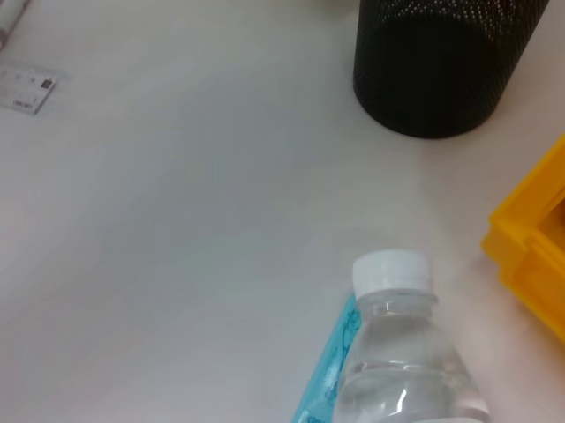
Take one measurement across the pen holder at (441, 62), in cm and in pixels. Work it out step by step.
True span ≈ 7.5 cm
Edge pixels: (354, 69), (514, 69)
Span in pixels = 514 - 354 = 160 px
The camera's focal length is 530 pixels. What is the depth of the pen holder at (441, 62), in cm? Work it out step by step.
Depth = focal length · true span / span in pixels = 530 · 7.5 / 160 = 24.8 cm
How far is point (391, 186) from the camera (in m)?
0.265
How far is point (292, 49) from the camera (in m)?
0.306
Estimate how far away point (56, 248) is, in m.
0.259
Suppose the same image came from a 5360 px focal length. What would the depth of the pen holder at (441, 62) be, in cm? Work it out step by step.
Depth = focal length · true span / span in pixels = 5360 · 7.5 / 160 = 251.2 cm
